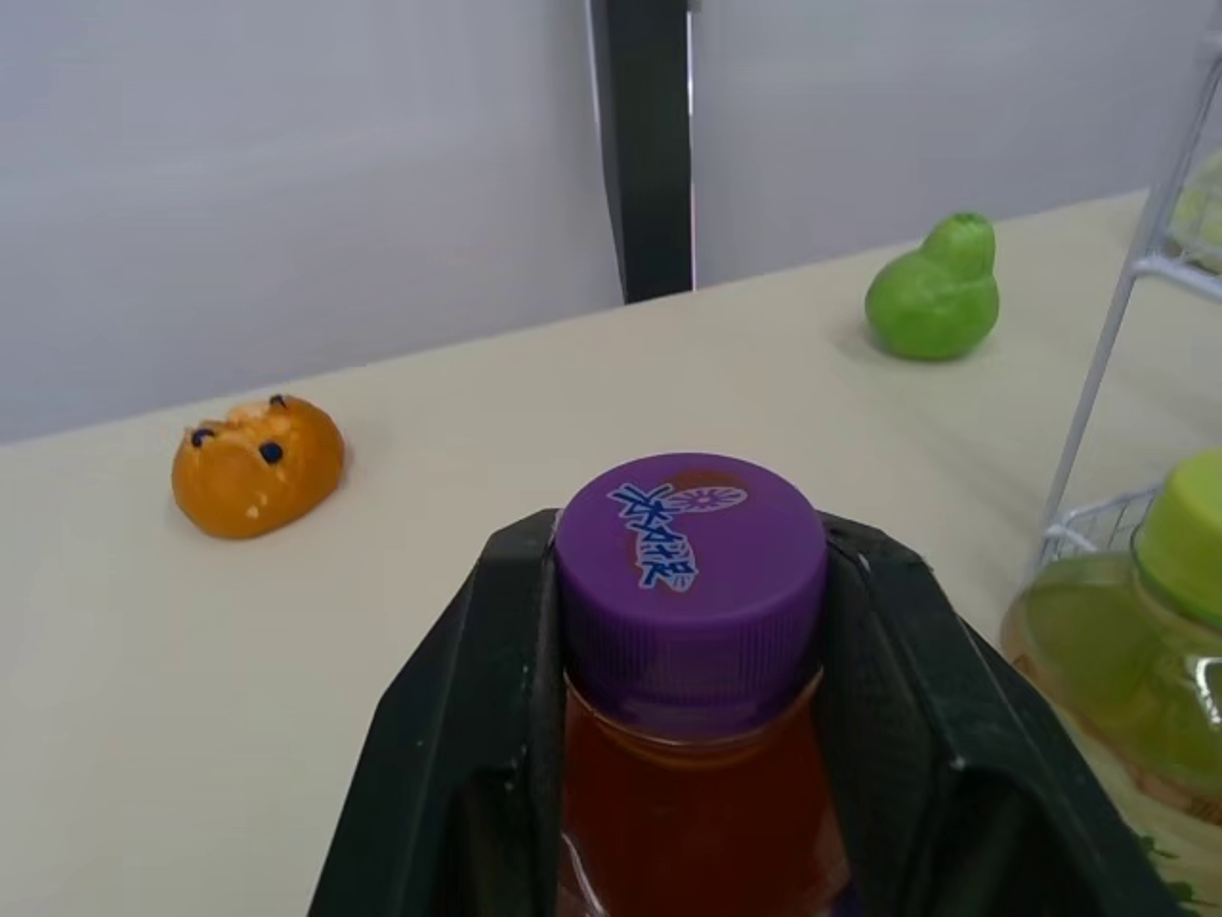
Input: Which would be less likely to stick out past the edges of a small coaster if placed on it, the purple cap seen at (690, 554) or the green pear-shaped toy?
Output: The purple cap
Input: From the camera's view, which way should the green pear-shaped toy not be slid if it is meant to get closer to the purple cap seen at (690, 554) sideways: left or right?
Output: Right
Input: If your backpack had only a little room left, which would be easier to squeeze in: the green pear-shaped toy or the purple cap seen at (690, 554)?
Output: The purple cap
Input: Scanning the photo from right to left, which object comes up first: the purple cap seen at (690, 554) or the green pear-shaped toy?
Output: The green pear-shaped toy
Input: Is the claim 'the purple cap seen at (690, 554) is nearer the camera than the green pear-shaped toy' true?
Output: Yes
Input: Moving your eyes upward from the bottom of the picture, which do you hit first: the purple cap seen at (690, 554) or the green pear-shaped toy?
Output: The purple cap
